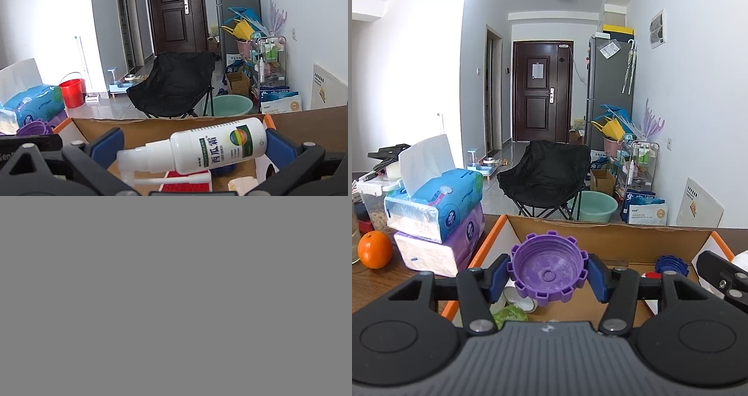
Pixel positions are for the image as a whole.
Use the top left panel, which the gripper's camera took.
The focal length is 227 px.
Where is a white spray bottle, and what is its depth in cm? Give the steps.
Pixel: (217, 149)
Opposite edges: (187, 130), (198, 172)
Size in pixels = √((198 - 187)² + (172 - 130)²) = 43 px
Actual size ≈ 2.5 cm
Depth = focal length · actual size / size in pixels = 227 · 2.5 / 43 = 13.2 cm
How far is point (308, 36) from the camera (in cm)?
131.2
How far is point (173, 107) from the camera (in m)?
1.36
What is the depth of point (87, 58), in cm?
253.2
